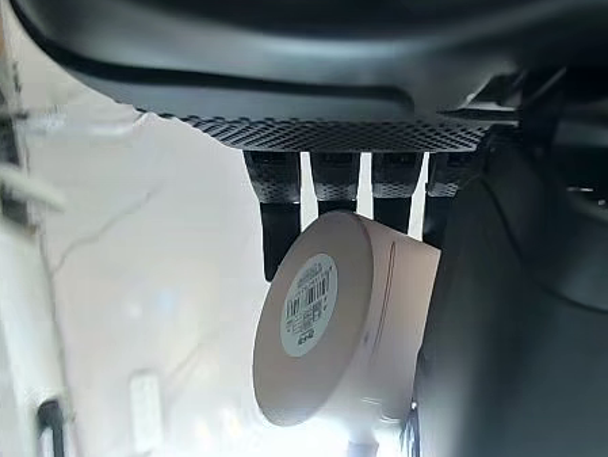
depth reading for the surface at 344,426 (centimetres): 9
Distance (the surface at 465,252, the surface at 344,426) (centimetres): 5
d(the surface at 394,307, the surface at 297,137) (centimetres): 4
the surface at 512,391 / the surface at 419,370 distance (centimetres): 3
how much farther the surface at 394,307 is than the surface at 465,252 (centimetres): 3
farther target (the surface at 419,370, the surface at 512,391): surface at 419,370
